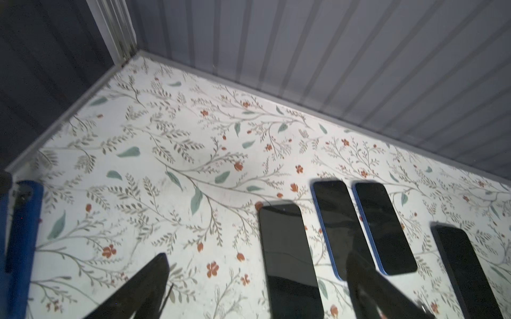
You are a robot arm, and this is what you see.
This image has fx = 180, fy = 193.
[request] Looking at the image, does the black phone seen at [343, 234] sit to the right of the end effector?
[reply] Yes.
[request] Is the black phone seen at [343, 234] beyond where the jaws end up after a 80 millimeters advance along their pointing direction?
[reply] Yes.
